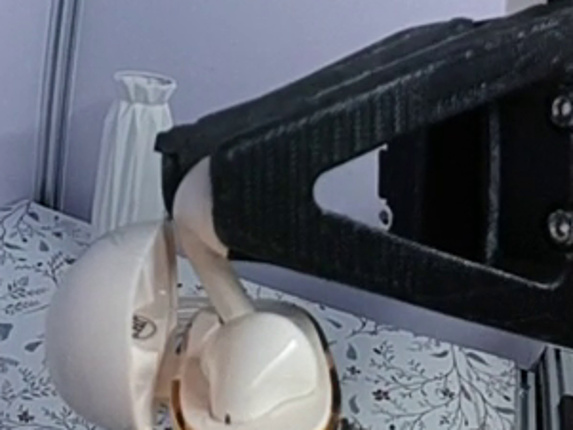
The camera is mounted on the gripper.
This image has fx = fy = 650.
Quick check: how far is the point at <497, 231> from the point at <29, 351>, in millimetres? roughly 563 millimetres
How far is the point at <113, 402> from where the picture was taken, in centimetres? roughly 7.6 centimetres
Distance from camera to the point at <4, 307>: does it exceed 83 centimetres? no
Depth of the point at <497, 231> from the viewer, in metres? roughly 0.123 metres
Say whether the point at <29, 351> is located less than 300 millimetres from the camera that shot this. no
